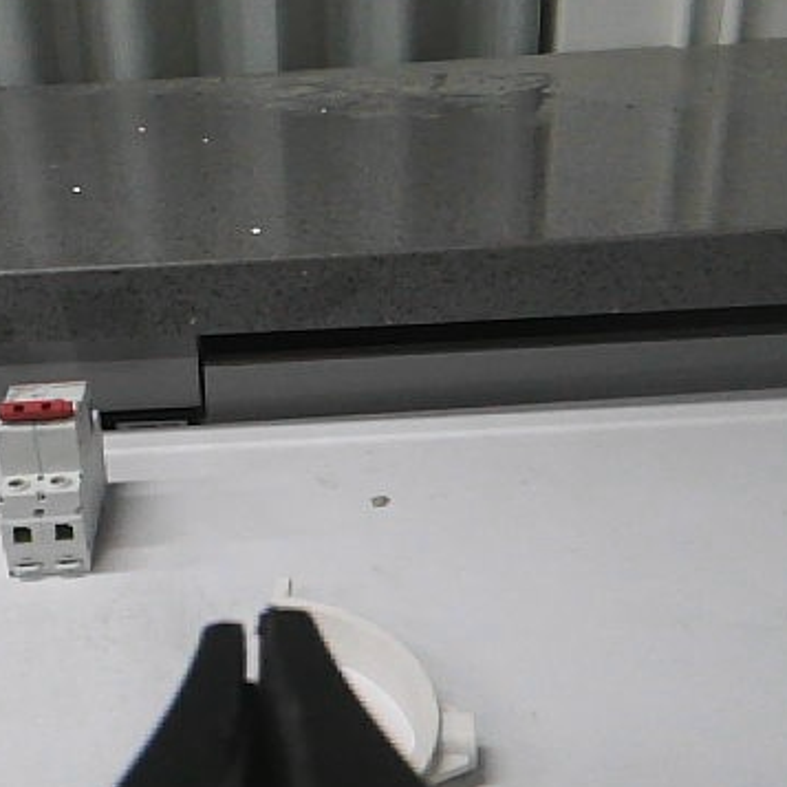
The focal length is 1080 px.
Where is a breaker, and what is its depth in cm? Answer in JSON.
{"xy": [49, 494], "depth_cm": 44.6}
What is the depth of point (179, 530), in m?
0.488
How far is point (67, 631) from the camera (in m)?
0.427
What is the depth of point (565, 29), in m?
1.067
